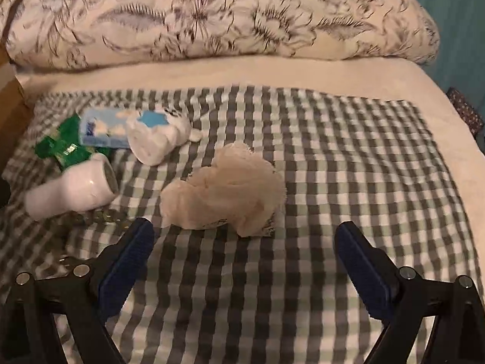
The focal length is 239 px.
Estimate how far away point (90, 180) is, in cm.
16.8
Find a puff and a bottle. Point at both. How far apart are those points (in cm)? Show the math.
Puff: pixel (222, 193), depth ≈ 16.2 cm
Bottle: pixel (72, 193), depth ≈ 16.5 cm
Gap in the image plane ≈ 13.4 cm
Depth gap = 16.5 - 16.2 = 0.3 cm
Total distance = sqrt(gap in the image plane^2 + depth gap^2) = sqrt(13.4^2 + 0.3^2) = 13.4 cm
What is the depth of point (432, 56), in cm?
41.0
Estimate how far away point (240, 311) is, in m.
0.138
